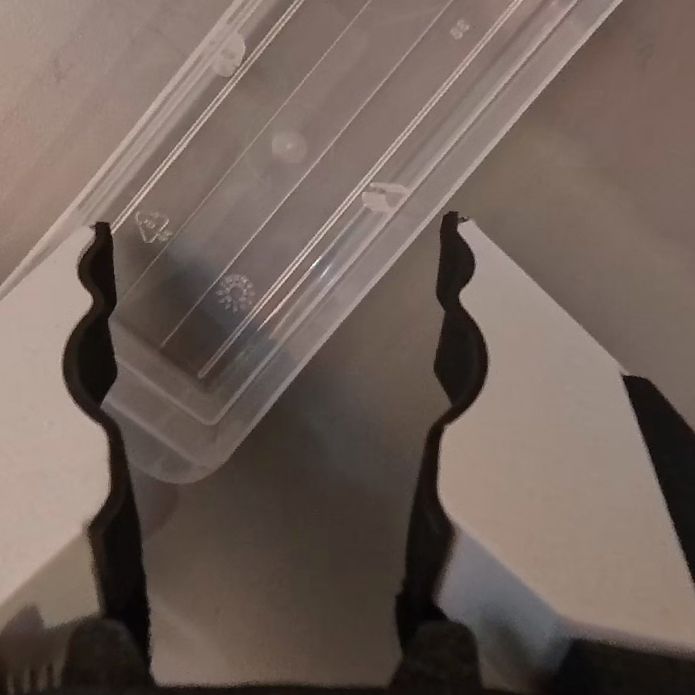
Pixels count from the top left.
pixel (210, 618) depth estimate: 188 mm.
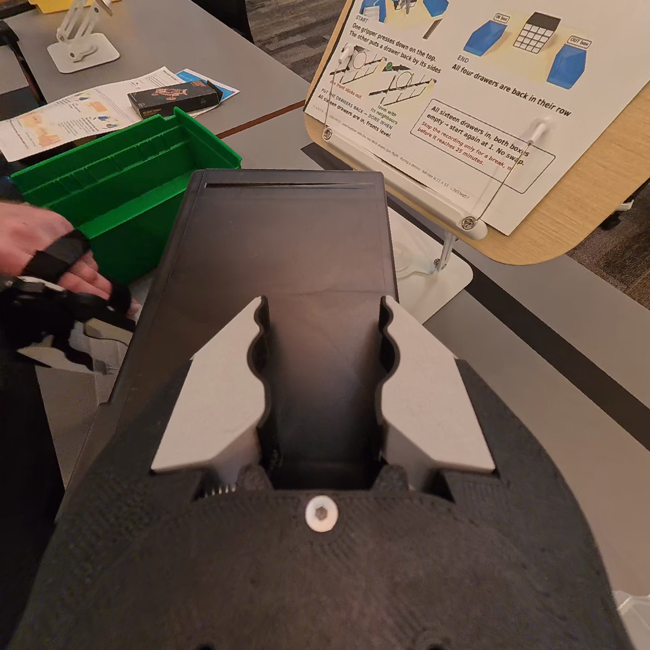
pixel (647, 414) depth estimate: 335 mm.
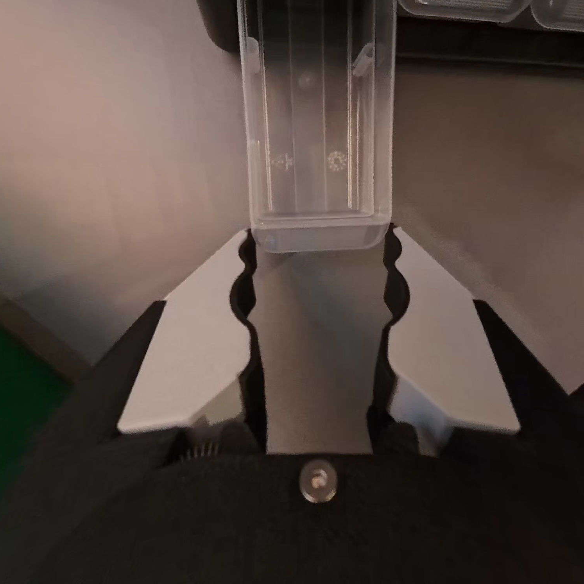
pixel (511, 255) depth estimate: 186 mm.
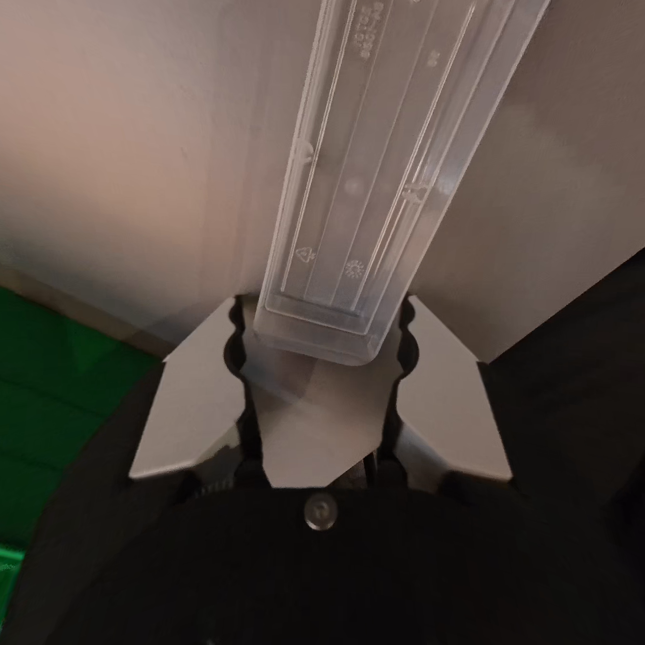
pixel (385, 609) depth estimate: 39 mm.
